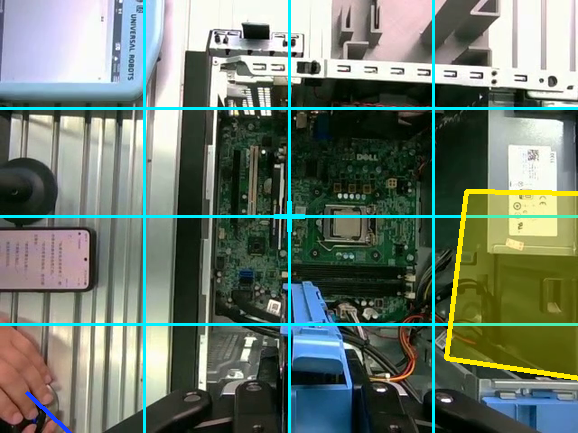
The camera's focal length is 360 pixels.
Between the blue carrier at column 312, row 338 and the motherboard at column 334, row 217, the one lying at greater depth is the motherboard.
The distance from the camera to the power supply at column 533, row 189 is 31 centimeters.
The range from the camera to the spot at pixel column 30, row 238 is 44 centimeters.
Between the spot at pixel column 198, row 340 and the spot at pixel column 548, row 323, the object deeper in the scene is the spot at pixel column 548, row 323.
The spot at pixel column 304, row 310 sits 17 centimeters from the camera.
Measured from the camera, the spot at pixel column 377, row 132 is 37 centimeters away.
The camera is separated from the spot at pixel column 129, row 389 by 44 centimeters.
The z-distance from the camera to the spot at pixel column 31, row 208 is 44 centimeters.
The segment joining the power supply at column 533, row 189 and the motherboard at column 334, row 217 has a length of 20 centimeters.
